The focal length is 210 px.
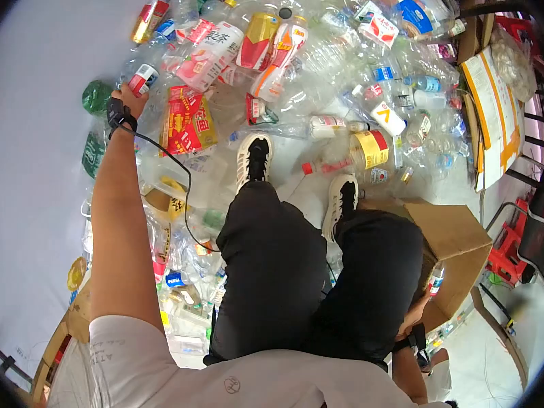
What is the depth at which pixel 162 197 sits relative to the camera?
0.55 metres

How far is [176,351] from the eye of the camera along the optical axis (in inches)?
36.80

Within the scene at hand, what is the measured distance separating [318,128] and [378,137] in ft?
0.62

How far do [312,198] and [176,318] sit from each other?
86.0 cm

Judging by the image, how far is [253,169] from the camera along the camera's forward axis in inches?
21.24

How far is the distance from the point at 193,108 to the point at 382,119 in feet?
1.66

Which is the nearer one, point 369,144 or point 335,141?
point 369,144

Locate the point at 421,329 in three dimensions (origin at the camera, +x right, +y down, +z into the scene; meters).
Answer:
(0.345, 0.294, 0.322)

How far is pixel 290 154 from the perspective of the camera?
622 millimetres

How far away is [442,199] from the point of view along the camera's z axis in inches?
29.86

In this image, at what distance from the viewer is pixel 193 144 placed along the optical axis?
422 millimetres

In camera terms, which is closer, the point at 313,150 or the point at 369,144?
the point at 369,144

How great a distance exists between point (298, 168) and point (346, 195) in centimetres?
17.1

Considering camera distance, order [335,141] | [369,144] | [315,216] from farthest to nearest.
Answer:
[315,216] > [335,141] > [369,144]

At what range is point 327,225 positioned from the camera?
0.69 metres

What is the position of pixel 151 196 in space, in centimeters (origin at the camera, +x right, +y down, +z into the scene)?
(-34.9, -1.9, 53.2)

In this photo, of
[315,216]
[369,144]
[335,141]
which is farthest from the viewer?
[315,216]

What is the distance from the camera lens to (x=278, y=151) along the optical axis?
61.9cm

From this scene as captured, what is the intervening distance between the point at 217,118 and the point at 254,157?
0.466 feet

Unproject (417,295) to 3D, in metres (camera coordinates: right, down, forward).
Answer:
(0.320, 0.205, 0.345)

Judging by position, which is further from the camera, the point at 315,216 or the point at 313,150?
the point at 315,216

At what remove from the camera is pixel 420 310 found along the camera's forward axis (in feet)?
1.11

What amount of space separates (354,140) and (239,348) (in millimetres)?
633
